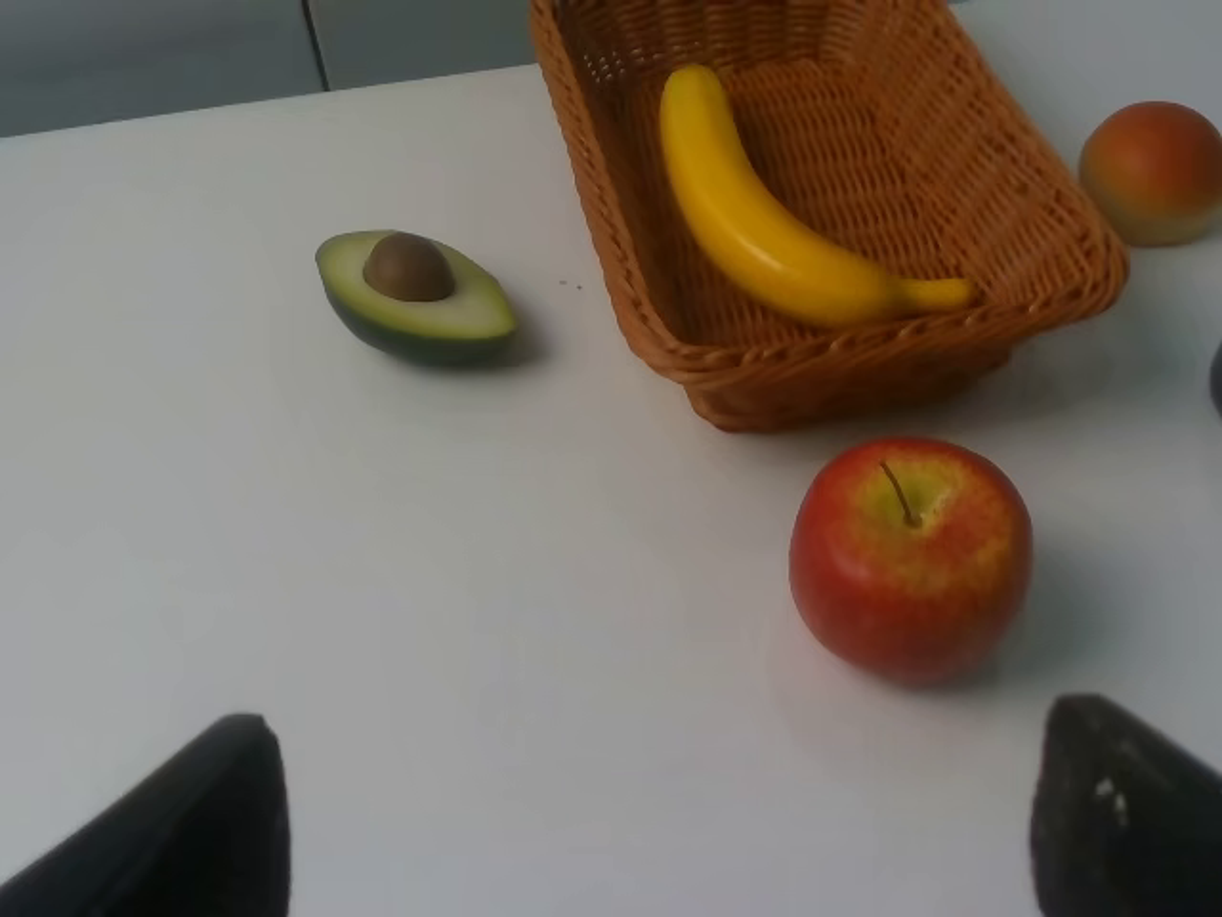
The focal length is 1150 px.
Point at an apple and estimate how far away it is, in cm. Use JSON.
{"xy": [909, 549], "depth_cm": 37.0}
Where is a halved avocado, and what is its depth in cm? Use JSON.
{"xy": [455, 319], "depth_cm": 49.1}
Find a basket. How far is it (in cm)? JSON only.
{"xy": [875, 119], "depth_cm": 59.2}
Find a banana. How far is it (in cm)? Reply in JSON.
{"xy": [829, 287], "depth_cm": 47.5}
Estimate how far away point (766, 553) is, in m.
0.450
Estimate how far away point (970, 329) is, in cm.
42.4
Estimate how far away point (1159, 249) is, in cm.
55.6
